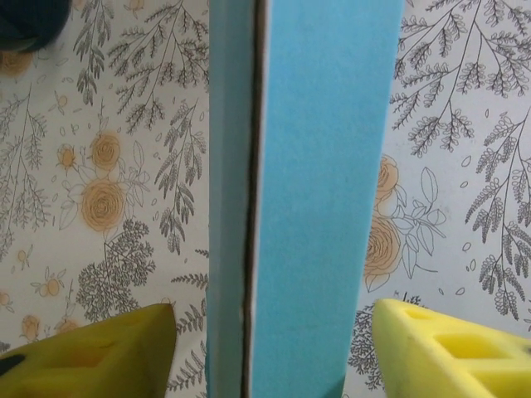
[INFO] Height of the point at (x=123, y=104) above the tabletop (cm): 0.0
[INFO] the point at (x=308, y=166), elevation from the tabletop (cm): 14.7
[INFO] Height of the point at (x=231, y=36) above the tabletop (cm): 15.4
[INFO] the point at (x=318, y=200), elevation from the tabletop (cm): 14.5
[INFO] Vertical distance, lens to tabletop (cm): 20.2
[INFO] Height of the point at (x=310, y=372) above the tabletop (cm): 13.8
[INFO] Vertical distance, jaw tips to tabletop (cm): 10.9
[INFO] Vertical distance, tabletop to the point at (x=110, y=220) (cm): 0.0
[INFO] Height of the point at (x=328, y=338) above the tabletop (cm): 13.8
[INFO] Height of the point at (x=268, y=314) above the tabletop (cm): 14.5
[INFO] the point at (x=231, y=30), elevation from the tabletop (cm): 15.4
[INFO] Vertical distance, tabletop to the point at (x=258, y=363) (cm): 14.4
